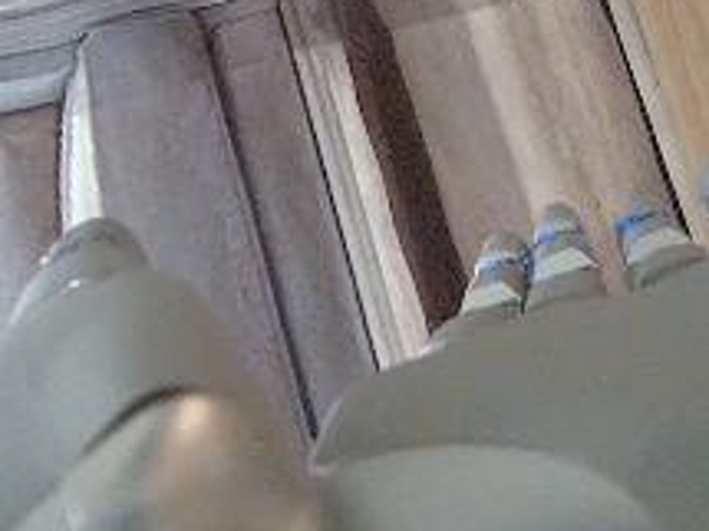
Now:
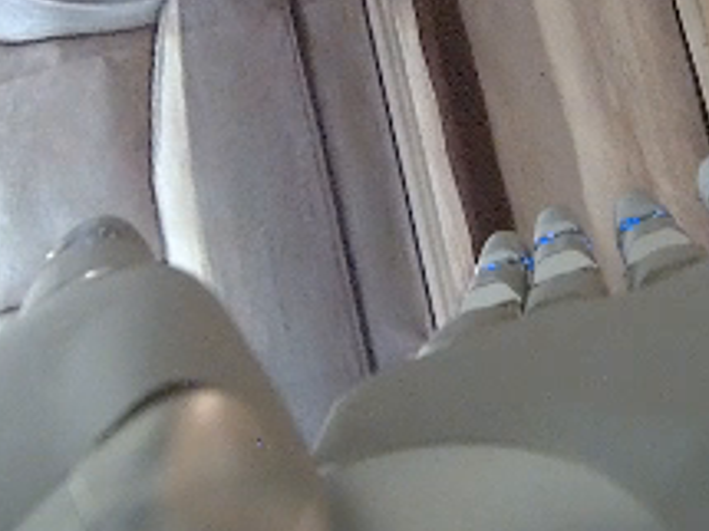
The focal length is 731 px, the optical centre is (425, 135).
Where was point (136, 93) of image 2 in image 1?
[41, 180]
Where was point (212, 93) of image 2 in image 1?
[129, 174]
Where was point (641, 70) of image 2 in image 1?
[592, 118]
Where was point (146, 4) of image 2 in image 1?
[50, 79]
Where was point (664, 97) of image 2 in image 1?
[617, 144]
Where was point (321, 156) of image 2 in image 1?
[255, 235]
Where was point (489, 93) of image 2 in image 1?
[435, 153]
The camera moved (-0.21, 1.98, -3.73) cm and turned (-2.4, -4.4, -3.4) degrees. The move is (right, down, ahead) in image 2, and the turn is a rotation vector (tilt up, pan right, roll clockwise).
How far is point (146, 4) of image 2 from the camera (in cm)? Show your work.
In image 1: (50, 79)
Lens distortion: small, but non-square pixels can throw off triangulation
Depth by eye ≈ 51.6 cm
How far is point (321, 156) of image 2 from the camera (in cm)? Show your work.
In image 1: (255, 235)
Lens distortion: small, but non-square pixels can throw off triangulation
Depth by eye ≈ 50.2 cm
